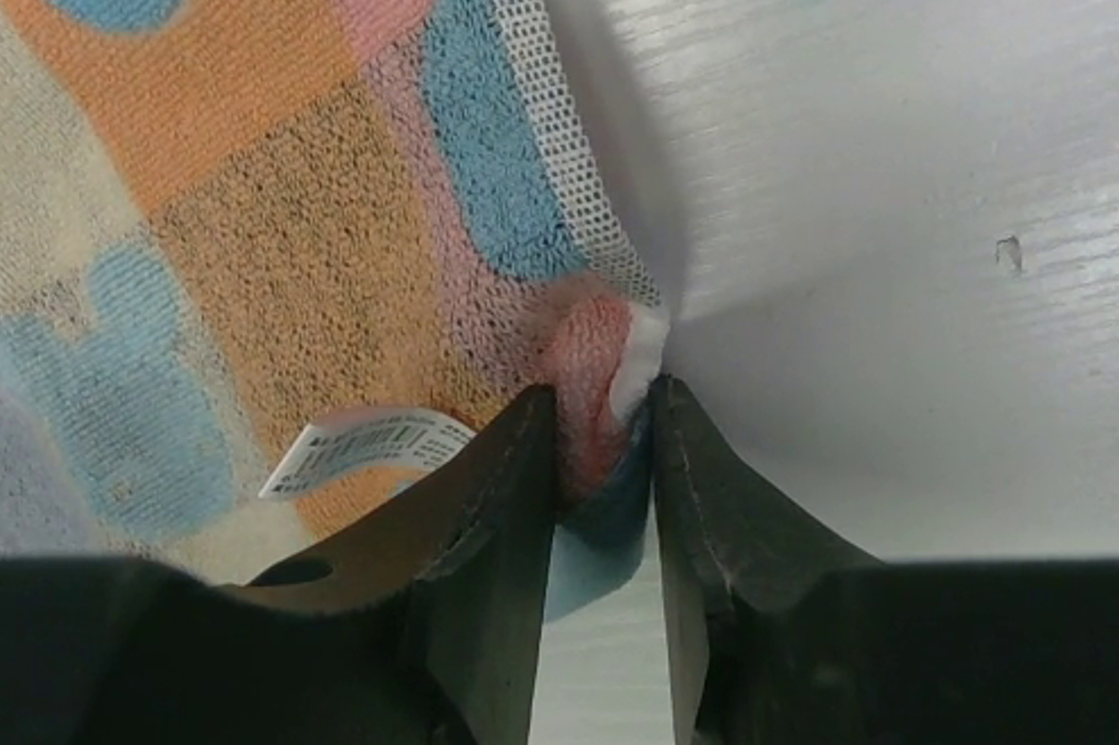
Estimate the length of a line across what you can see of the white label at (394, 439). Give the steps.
True size ≈ 3.1 cm
Edge pixels: (282, 460), (465, 426)
Size in pixels = sqrt((465 - 282)^2 + (460 - 426)^2) = 186 px
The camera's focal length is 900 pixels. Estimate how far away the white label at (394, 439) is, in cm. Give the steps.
Distance = focal length * true size / size in pixels = 900 * 3.1 / 186 = 15.0 cm
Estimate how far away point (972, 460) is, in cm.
13.4
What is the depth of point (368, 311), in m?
0.154
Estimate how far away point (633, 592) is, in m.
0.161
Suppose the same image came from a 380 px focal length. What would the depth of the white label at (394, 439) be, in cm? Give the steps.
Distance = focal length * true size / size in pixels = 380 * 3.1 / 186 = 6.3 cm
